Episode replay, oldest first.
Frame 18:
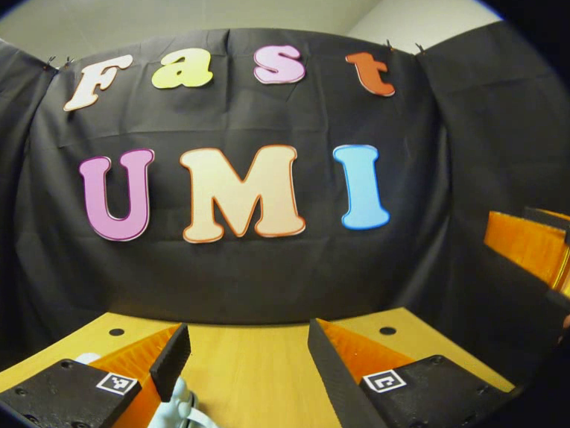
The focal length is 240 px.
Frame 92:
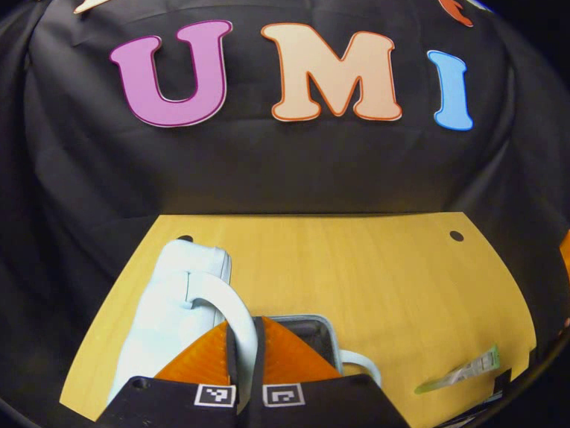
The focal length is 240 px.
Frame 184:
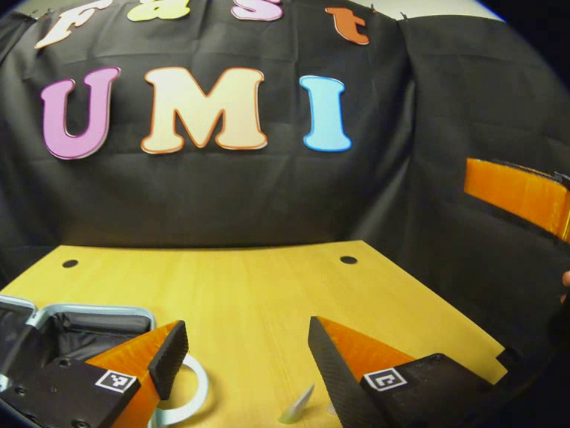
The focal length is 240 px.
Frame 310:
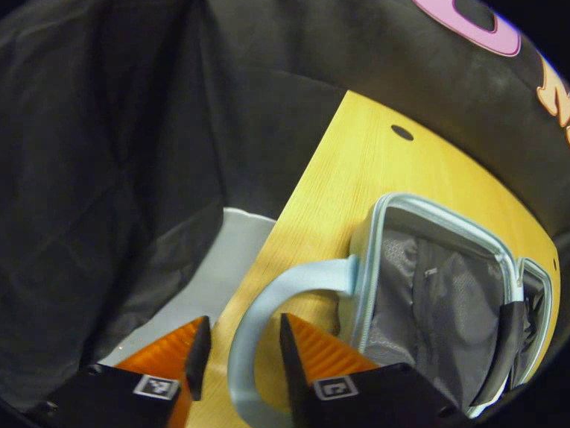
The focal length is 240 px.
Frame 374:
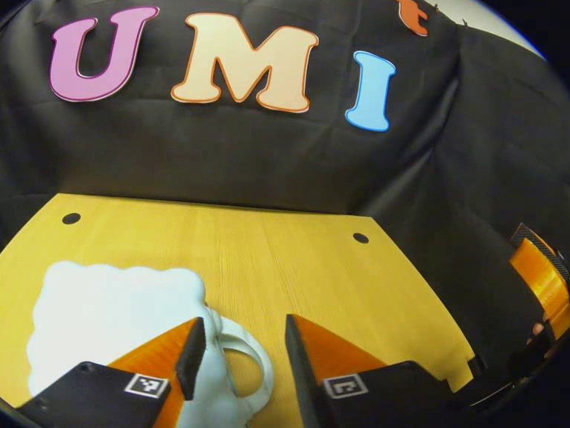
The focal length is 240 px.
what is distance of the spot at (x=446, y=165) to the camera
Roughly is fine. 723mm
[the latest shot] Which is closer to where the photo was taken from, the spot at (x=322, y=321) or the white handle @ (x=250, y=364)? The white handle @ (x=250, y=364)
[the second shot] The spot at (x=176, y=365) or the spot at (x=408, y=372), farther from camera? The spot at (x=408, y=372)
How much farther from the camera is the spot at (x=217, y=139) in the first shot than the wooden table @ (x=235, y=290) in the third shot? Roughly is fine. 151mm
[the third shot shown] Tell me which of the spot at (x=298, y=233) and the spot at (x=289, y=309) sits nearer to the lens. The spot at (x=289, y=309)
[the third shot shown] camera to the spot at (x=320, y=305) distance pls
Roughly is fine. 468mm
